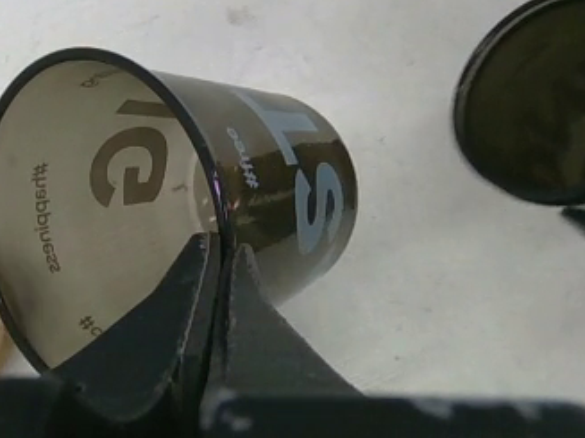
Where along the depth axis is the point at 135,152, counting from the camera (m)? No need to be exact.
The depth is 0.20m.

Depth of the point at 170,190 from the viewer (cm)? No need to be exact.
Estimated at 22cm.

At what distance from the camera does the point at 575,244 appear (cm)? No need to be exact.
Maybe 50cm.

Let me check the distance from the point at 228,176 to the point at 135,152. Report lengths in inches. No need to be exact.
About 3in, straight-line.

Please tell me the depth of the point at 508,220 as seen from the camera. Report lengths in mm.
I'd estimate 503mm.

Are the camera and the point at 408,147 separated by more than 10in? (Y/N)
Y

